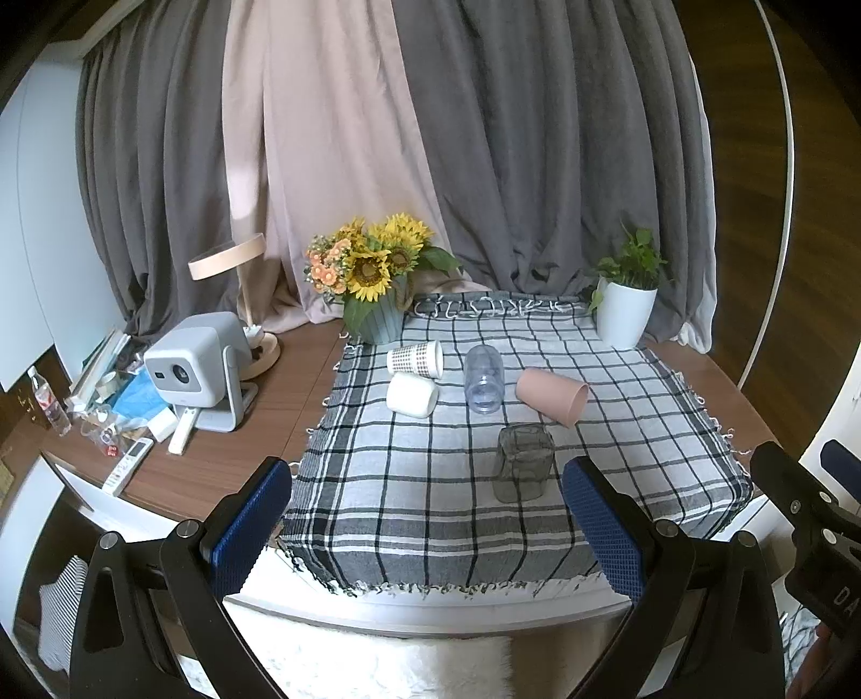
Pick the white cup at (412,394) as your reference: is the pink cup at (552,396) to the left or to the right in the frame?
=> right
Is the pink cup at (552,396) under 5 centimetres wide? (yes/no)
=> no
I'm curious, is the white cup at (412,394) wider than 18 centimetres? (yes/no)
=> no
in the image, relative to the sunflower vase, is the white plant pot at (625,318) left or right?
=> right
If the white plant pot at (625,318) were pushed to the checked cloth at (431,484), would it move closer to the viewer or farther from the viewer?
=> closer
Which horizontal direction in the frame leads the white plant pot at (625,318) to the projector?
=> left
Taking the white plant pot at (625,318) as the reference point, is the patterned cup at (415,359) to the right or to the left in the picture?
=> left
